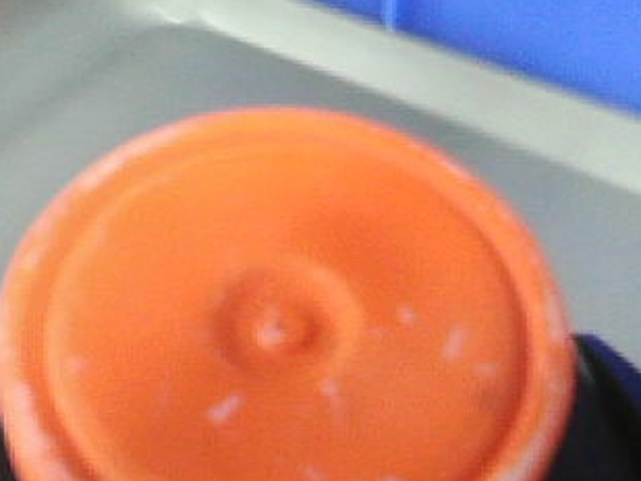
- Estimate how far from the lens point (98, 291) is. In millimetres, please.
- 81 mm
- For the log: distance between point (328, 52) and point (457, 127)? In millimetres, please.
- 46 mm
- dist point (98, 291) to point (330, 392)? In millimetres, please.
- 20 mm
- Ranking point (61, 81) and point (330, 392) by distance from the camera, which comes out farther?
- point (61, 81)
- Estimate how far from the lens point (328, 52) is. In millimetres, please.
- 313 mm
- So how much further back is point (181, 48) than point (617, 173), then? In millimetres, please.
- 44 mm
